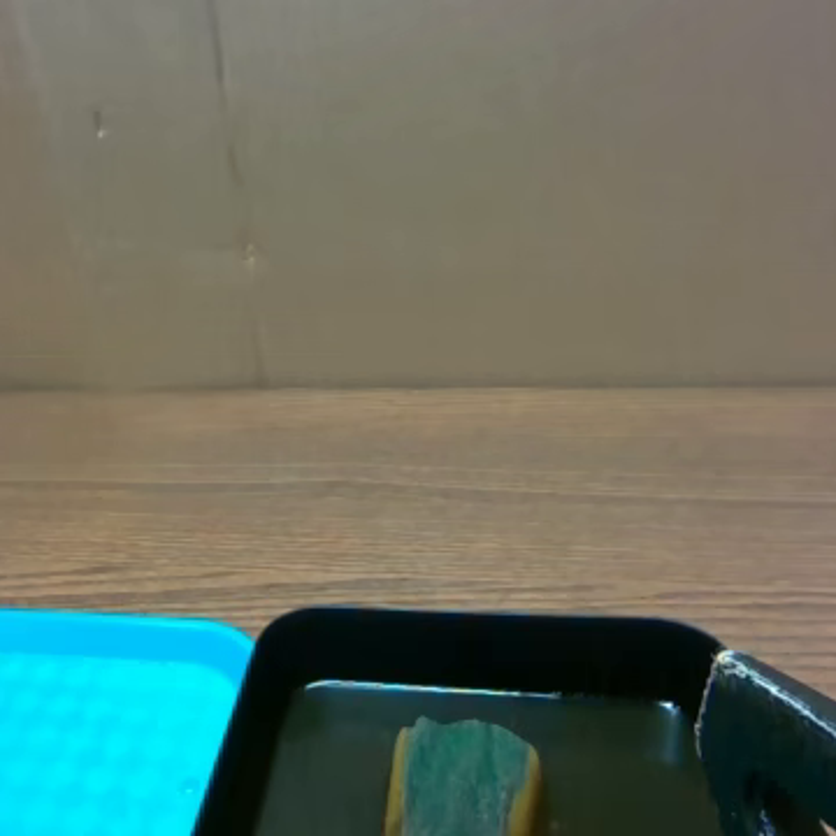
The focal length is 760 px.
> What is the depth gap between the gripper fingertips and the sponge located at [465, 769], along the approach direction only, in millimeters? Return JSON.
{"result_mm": 114}
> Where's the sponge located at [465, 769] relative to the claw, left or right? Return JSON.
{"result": "right"}
